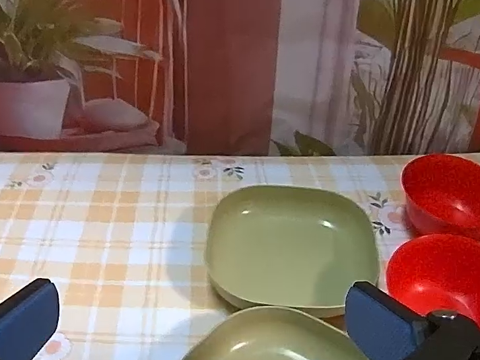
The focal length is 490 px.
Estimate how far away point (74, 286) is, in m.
0.391
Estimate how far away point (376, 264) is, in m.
0.368
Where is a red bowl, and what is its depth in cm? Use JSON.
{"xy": [434, 272], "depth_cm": 36.1}
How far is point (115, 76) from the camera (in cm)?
58.2
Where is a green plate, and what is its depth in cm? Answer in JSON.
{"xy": [280, 246], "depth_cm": 42.1}
